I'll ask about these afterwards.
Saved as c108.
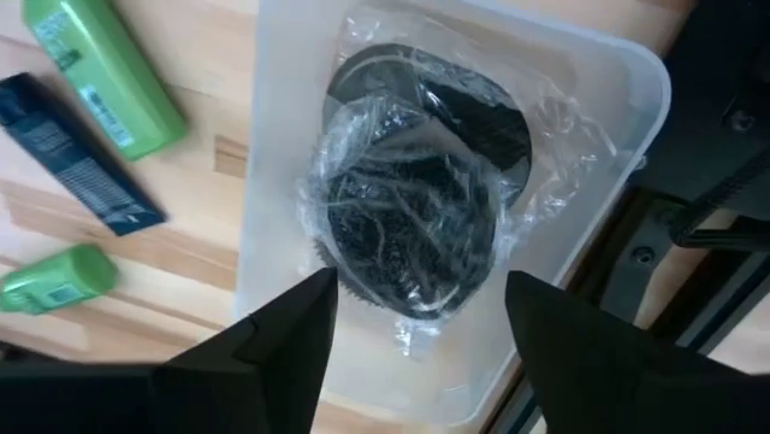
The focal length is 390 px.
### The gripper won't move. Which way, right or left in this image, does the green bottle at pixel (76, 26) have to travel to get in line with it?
Right.

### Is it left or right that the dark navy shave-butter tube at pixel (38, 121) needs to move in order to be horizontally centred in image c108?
Right.

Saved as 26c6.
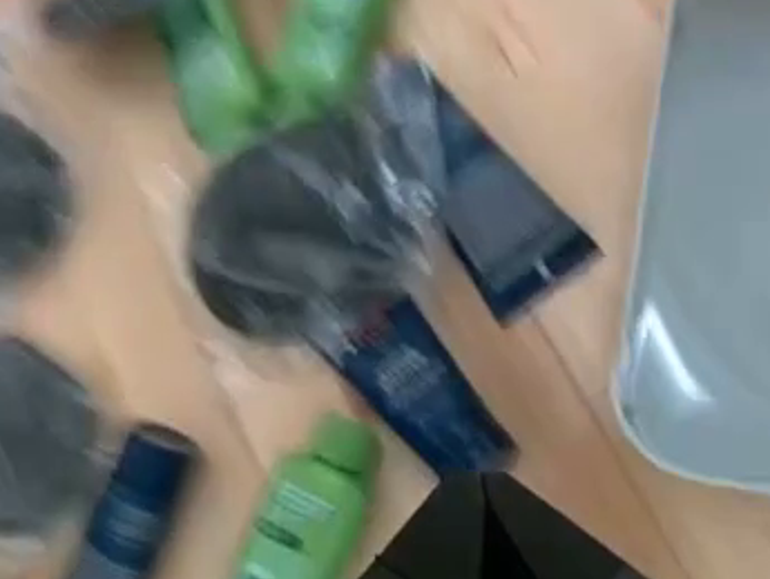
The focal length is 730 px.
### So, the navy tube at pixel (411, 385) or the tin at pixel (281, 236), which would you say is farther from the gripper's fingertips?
The tin.

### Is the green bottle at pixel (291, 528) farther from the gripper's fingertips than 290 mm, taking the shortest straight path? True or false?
False.

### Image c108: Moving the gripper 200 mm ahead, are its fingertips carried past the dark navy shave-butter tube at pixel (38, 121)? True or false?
True.

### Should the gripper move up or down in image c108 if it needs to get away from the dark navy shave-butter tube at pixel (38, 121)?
Down.

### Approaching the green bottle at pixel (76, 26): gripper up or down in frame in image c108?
Up.

